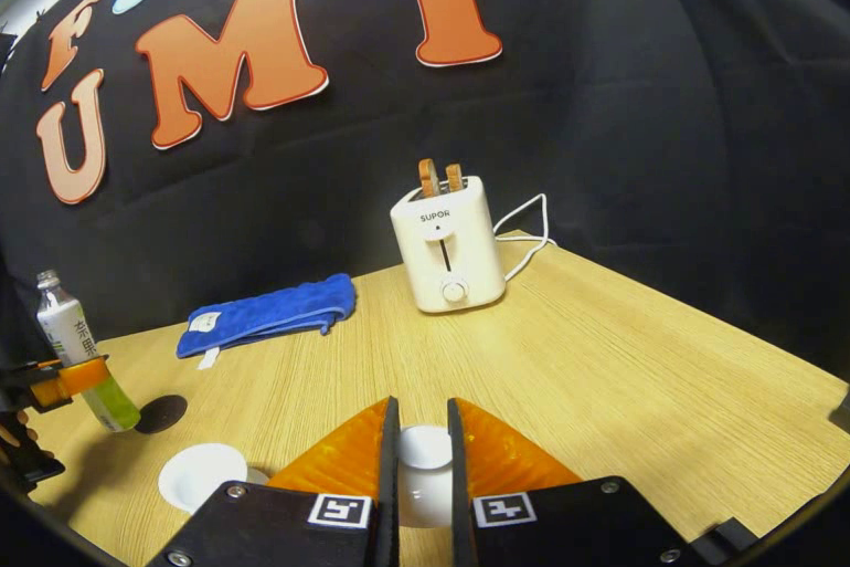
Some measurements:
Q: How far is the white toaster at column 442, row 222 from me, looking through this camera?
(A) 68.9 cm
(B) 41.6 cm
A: B
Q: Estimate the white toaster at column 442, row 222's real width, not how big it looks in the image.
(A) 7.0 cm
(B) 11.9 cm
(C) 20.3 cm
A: B
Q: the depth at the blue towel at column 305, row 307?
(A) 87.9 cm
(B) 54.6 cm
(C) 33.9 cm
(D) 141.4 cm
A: B
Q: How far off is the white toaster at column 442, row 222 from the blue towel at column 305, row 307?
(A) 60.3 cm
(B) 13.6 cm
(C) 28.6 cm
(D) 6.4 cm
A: C
